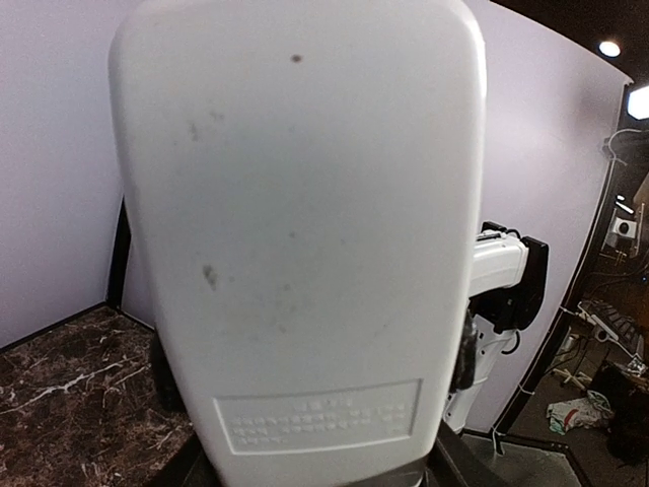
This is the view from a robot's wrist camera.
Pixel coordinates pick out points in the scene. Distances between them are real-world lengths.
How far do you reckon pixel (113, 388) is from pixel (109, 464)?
Roughly 0.167 m.
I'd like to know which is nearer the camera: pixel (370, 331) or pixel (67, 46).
I'd say pixel (370, 331).
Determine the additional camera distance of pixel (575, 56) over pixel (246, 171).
0.488 m more distance.
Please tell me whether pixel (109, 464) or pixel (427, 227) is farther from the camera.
Pixel (109, 464) sits farther back.
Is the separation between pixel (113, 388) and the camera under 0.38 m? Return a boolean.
False
